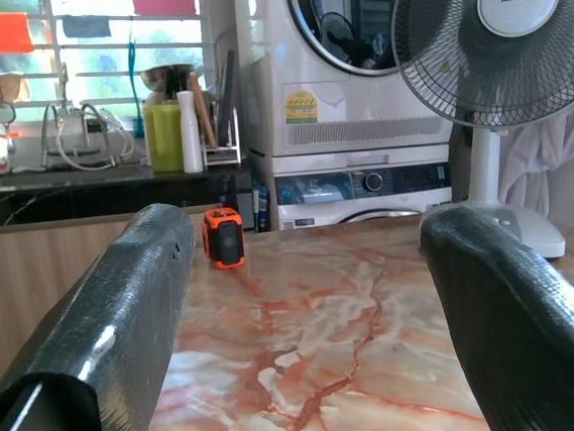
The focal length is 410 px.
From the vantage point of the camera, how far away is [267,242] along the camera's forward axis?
32.97 inches

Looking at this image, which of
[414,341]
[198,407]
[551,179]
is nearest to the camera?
[198,407]

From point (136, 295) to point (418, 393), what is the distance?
1.265 ft

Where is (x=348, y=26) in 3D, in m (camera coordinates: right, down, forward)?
(0.166, -0.512, 1.091)

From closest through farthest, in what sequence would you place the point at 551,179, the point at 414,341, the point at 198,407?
the point at 198,407 < the point at 414,341 < the point at 551,179

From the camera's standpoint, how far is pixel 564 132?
94.5 cm

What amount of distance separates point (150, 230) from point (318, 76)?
1.05 metres

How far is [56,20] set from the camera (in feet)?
4.67

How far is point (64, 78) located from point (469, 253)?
1685 mm

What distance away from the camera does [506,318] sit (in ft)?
0.23

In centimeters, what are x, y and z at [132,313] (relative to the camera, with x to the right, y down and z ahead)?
(-2.3, 1.5, 6.2)

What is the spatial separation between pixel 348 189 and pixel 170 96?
0.65m

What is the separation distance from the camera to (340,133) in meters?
1.11

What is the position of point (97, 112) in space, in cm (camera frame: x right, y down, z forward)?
(-68.7, -37.3, 145.3)

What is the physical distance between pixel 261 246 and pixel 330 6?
2.257 feet

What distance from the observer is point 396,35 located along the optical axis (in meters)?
0.70

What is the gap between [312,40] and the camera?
1.02m

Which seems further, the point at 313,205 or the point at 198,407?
the point at 313,205

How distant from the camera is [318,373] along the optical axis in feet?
1.37

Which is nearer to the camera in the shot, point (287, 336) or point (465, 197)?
point (287, 336)

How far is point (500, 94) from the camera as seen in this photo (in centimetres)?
67.3

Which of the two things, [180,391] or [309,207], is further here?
[309,207]

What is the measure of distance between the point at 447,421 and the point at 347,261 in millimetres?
373
